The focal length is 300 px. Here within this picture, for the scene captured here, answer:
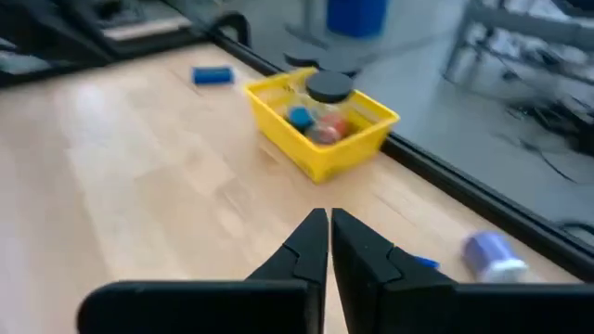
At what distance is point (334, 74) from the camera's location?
0.949ft

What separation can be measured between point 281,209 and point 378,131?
0.128 m

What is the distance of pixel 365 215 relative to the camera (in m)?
0.293

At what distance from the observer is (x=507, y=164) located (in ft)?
5.356

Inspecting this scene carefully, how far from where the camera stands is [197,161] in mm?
344

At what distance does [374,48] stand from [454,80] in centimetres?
78.4

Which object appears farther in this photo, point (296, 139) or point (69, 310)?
point (296, 139)

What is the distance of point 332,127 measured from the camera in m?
0.315

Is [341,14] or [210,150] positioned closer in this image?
[210,150]

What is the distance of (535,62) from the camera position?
2.148 meters

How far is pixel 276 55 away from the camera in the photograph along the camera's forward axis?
249.5 centimetres

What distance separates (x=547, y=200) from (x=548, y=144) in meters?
0.538

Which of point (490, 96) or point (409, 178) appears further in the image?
point (490, 96)

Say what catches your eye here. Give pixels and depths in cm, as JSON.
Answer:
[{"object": "yellow tray", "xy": [319, 121], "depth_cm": 30.7}]

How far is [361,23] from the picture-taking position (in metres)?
2.760

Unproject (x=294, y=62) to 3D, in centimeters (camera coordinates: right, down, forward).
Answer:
(-0.4, -11.2, 32.2)

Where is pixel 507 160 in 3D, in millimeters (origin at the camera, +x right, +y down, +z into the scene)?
(1163, -39, 1659)

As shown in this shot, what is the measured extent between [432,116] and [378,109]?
1.838 meters
